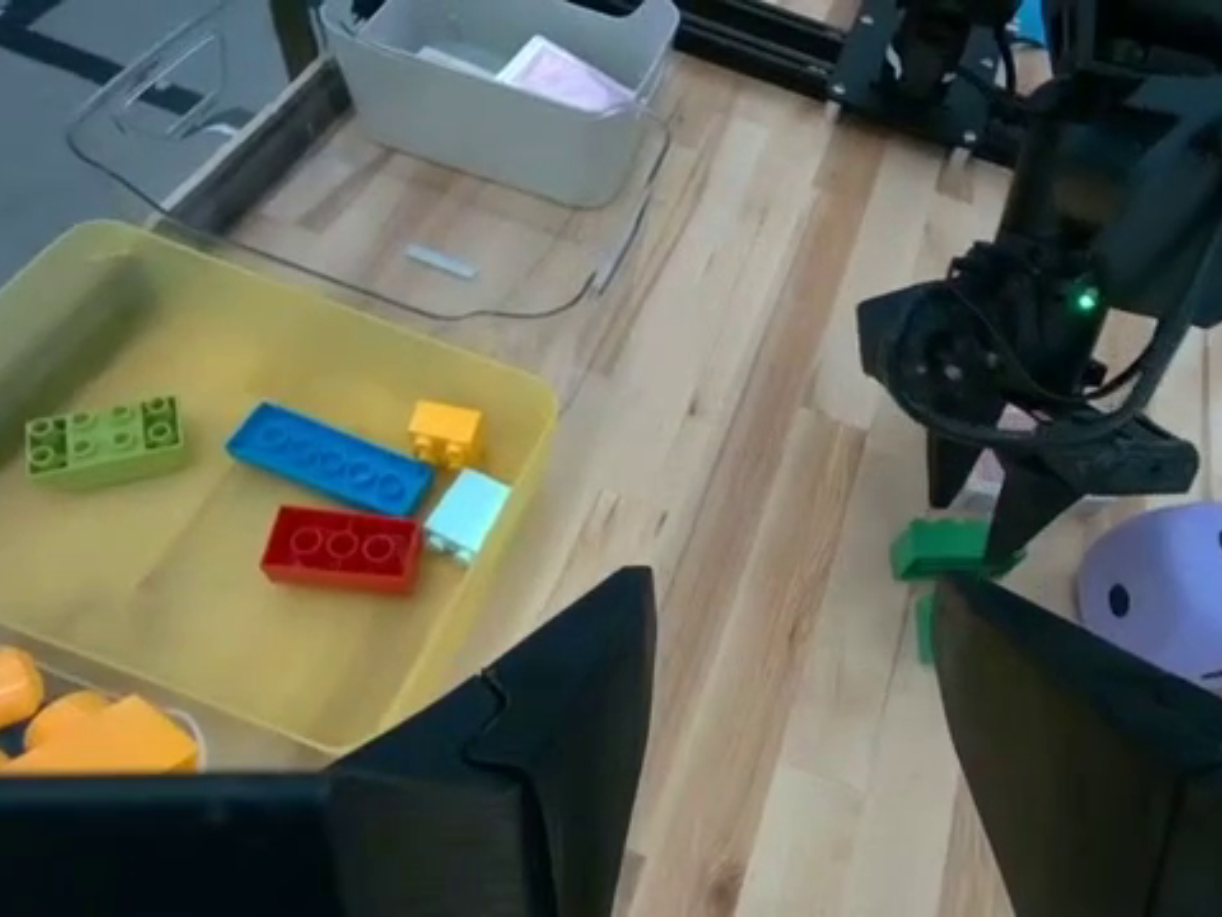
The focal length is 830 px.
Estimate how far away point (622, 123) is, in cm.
49.9
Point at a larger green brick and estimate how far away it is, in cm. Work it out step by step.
Position in the image: (95, 449)
Endpoints: (99, 413), (112, 485)
Size in pixels = √((112 − 99)² + (485 − 413)²) = 73 px
Actual size ≈ 3.6 cm
Depth = focal length × actual size / size in pixels = 830 × 3.6 / 73 = 40.9 cm
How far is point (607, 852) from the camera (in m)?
0.08
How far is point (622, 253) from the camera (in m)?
0.54
